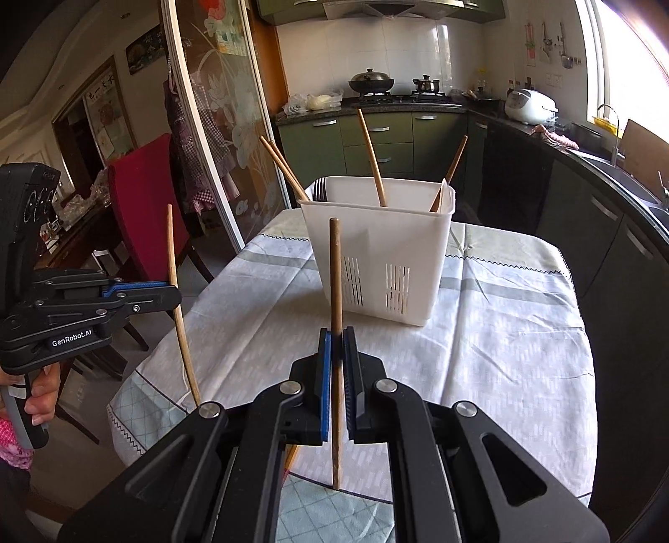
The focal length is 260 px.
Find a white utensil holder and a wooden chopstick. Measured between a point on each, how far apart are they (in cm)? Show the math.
White utensil holder: at (393, 247), depth ≈ 22.6 cm
Wooden chopstick: at (184, 349), depth ≈ 16.9 cm
Gap in the image plane ≈ 18.7 cm
Depth gap = 22.6 - 16.9 = 5.7 cm
Total distance = √(gap in the image plane² + depth gap²) = √(18.7² + 5.7²) = 19.5 cm
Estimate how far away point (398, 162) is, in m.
1.592
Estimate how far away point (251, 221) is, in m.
1.160
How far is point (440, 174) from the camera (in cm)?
161.8
